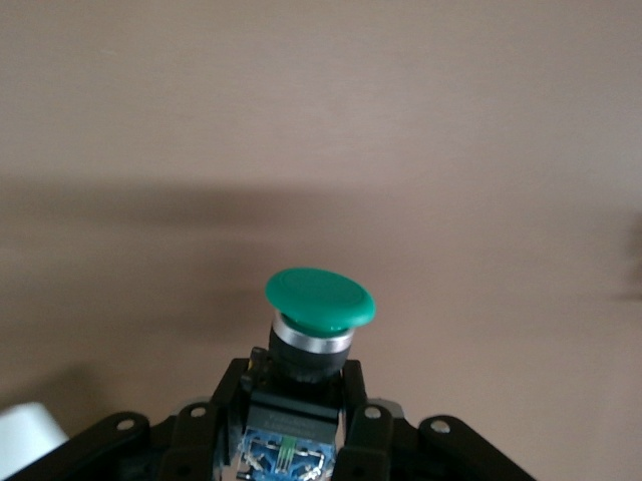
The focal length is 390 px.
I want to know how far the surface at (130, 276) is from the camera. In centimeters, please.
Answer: 30.2
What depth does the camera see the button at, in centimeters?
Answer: 13.5
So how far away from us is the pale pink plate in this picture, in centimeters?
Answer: Pale pink plate not visible.
